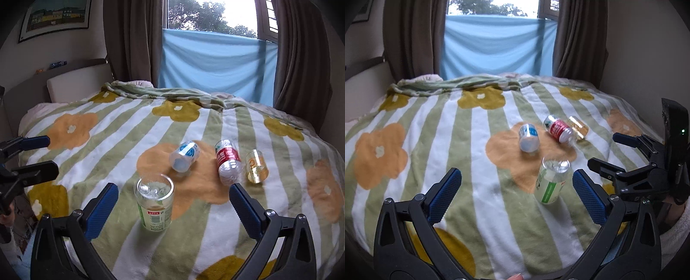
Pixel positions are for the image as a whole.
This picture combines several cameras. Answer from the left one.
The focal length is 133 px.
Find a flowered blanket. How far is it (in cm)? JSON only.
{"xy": [107, 150], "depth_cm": 41.3}
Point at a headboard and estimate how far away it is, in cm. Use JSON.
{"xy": [70, 81], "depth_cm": 69.7}
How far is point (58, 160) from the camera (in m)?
0.350
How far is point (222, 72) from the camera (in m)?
0.952
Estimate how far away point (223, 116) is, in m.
0.594
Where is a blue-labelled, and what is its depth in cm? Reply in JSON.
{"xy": [184, 155], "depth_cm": 31.9}
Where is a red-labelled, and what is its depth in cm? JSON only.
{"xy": [227, 164], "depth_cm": 28.5}
